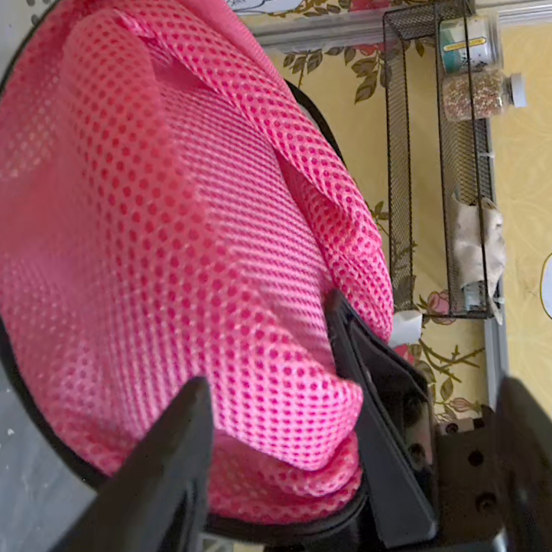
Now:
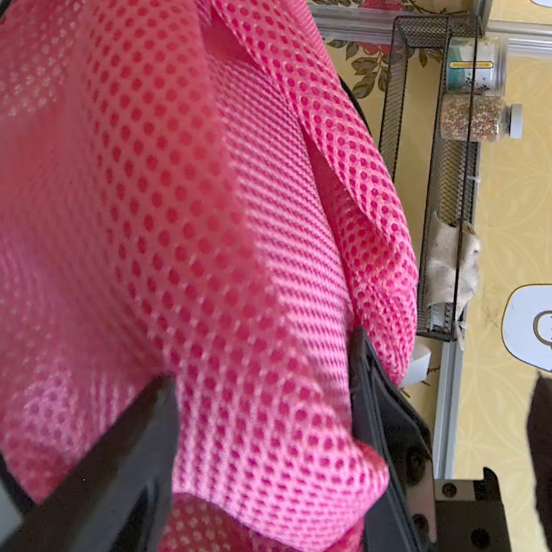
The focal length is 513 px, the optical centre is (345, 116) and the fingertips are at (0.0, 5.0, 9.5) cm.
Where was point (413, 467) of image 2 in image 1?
[410, 409]
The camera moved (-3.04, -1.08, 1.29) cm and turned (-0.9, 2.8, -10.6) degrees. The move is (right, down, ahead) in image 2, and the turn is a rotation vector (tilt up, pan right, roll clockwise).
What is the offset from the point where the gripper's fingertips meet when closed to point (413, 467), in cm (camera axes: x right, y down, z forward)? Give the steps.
Match in image 1: (410, 409)
Lens distortion: small
With the camera's turn undone = (410, 409) rotated by (0.9, -2.8, 10.6) degrees = (331, 402)
Disparity in x = 331 - 413 = -82 px
Pixels from centre = 331 - 345 = -14 px
Depth = (focal length × move right - pixels from centre × move ahead) / disparity = (513 × (-3.04) - (-14) × 1.29) / (-82) = (-1559.52 - (-18.06)) / (-82) = -1541.46 / (-82) = 18.8 cm
Right of the camera ≈ 2.5 cm
Down from the camera ≈ 12.1 cm
From the fingertips = (right, down, depth) - fingertips = (2.5, 12.1, 18.8) - (0.0, 5.0, 9.5) = (2.5, 7.1, 9.3) cm
Between the fingers? no
